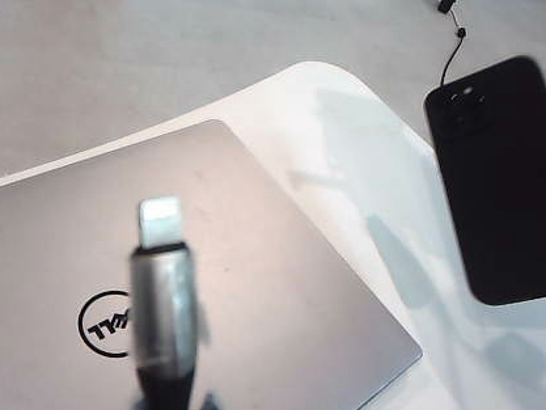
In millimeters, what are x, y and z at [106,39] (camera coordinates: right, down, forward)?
(-444, -441, 1548)

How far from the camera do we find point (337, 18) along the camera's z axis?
2.013 meters

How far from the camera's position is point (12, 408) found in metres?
0.283

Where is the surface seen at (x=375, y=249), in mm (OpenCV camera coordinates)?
(77, 34, 460)

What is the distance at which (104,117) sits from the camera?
1.373m

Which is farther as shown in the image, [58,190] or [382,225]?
[382,225]

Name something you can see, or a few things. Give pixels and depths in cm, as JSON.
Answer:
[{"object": "phone", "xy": [511, 186], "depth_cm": 39.4}]

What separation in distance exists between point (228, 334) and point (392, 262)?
0.531 feet

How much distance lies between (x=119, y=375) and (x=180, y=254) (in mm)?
244

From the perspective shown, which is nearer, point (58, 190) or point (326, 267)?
point (58, 190)

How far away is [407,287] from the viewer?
1.468 ft

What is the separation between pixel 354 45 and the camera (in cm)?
194.3

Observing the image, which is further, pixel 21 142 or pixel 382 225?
pixel 21 142

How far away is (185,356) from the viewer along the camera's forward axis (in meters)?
0.089

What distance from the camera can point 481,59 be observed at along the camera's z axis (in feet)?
7.063

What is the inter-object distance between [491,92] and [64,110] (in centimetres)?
112.5

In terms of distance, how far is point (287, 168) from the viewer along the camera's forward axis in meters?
0.483

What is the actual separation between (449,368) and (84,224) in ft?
0.851
